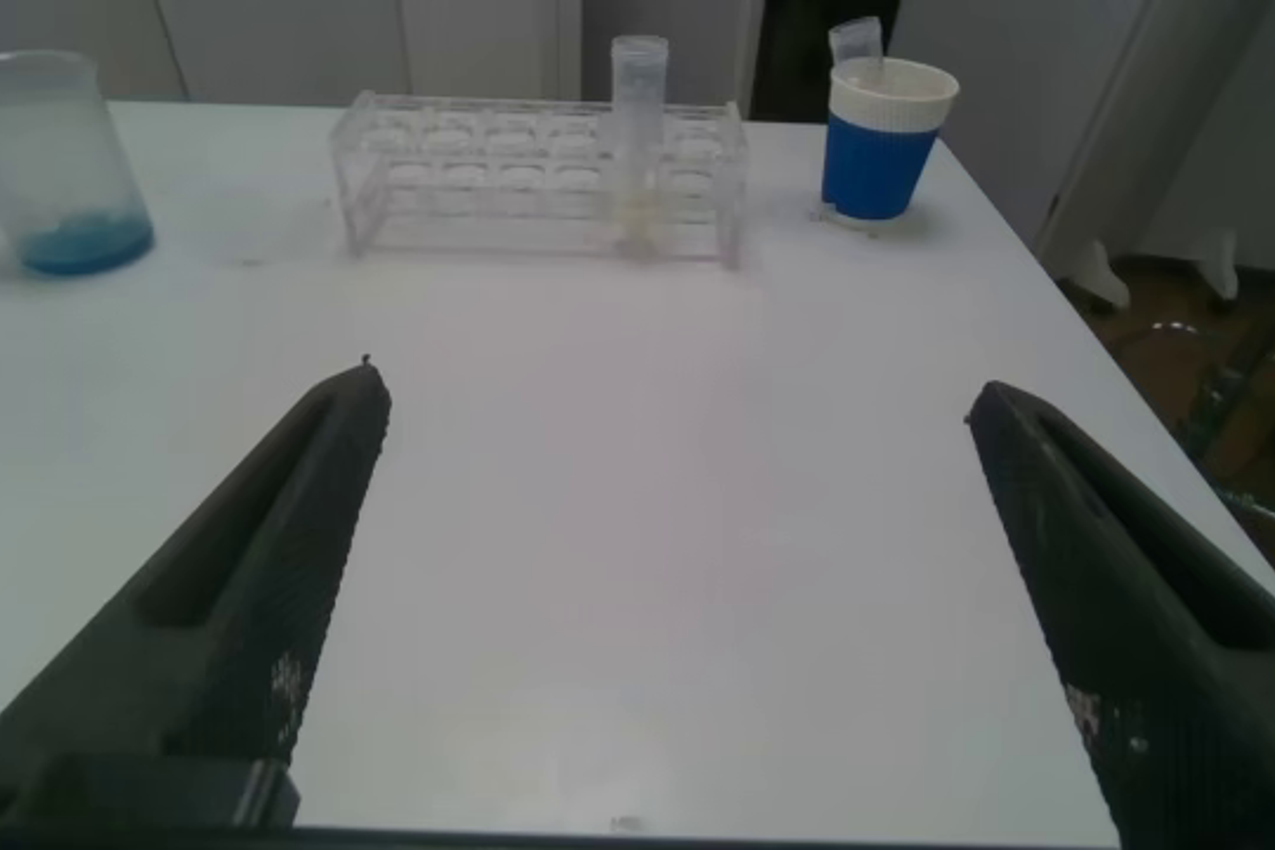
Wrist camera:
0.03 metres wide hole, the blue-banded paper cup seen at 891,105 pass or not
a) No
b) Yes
a

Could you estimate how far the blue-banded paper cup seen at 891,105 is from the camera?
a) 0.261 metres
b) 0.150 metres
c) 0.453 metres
c

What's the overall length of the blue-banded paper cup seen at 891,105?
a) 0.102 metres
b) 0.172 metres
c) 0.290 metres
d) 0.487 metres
a

